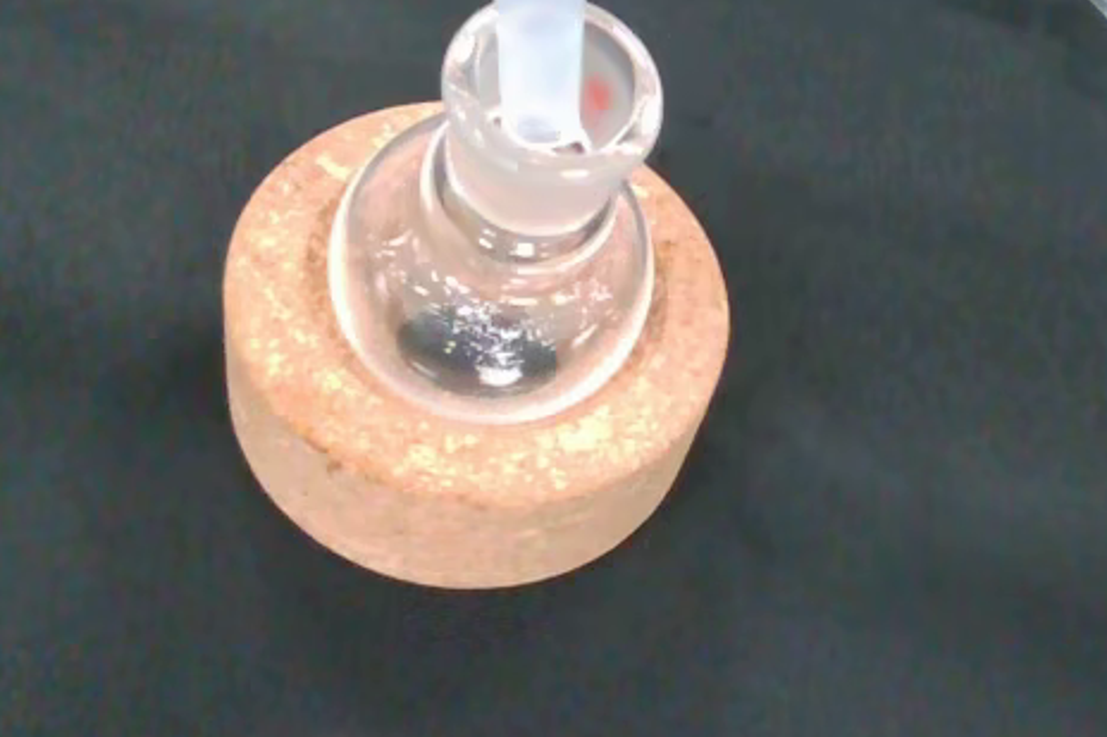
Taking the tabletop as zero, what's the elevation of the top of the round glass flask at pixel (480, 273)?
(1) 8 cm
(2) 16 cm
1
